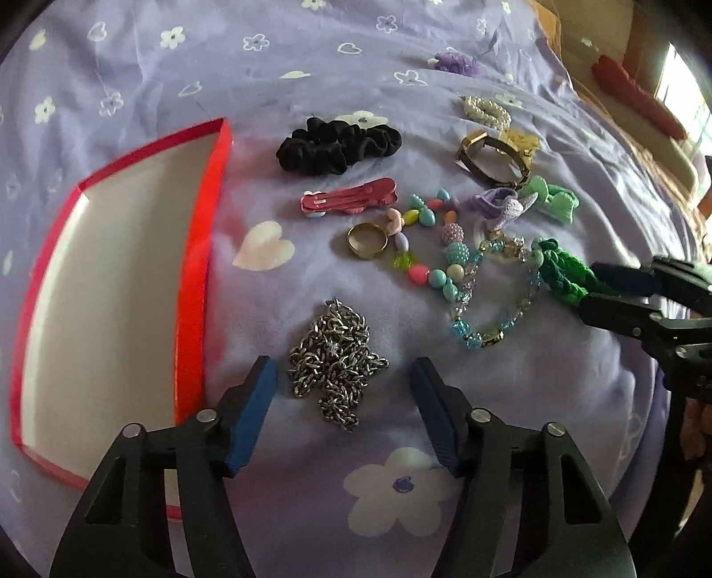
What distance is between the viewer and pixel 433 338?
121 mm

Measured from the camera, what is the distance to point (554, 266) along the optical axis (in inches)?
4.34

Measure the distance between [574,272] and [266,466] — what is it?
191 millimetres

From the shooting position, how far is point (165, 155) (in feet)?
0.676

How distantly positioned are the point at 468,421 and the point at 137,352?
0.557 feet

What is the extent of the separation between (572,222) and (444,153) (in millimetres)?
116

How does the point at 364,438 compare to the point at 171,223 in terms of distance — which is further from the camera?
the point at 171,223

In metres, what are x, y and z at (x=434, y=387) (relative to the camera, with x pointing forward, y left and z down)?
(0.089, -0.032, 0.033)

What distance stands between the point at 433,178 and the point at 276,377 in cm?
16.1

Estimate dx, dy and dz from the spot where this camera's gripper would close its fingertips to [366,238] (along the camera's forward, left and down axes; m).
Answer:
(0.021, -0.013, -0.066)

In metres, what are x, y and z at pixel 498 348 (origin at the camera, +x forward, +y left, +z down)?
(0.113, -0.073, 0.026)

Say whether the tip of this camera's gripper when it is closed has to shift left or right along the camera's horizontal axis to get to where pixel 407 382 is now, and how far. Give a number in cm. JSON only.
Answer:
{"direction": "right", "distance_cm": 2.8}

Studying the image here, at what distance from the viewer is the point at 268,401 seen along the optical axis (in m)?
0.099

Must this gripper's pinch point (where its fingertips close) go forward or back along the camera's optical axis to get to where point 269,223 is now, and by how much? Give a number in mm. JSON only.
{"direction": "forward", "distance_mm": 31}

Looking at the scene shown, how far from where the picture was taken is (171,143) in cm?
20.0

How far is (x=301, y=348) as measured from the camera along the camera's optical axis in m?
0.121

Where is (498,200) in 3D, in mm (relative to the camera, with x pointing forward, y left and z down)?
(152, -102, -61)

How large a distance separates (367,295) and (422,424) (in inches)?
2.61

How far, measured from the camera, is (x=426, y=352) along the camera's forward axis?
0.118 metres

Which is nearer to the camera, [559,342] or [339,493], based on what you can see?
[339,493]

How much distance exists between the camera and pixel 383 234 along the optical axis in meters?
0.152

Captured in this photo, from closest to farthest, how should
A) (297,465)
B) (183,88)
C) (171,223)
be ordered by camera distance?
(297,465)
(171,223)
(183,88)

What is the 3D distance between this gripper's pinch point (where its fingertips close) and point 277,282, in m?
0.053

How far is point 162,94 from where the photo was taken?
245mm

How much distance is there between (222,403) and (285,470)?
4.6 cm

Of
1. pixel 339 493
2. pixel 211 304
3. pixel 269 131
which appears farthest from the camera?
pixel 269 131

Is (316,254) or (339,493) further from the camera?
(316,254)
